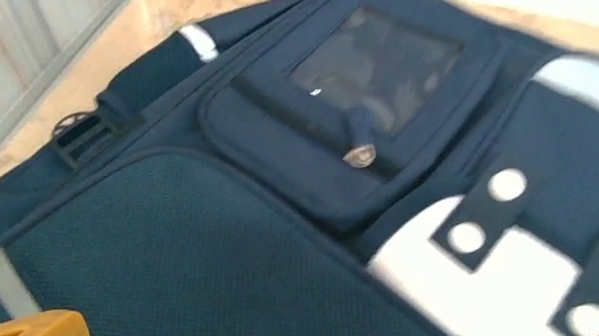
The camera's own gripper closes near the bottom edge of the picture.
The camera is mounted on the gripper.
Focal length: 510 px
Q1. What's the z-distance of the bag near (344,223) from the camera?
A1. Around 24.7 cm

Q2. Estimate the left/right move needed to align the gripper with the bag.
A2. 0.3 cm to the right

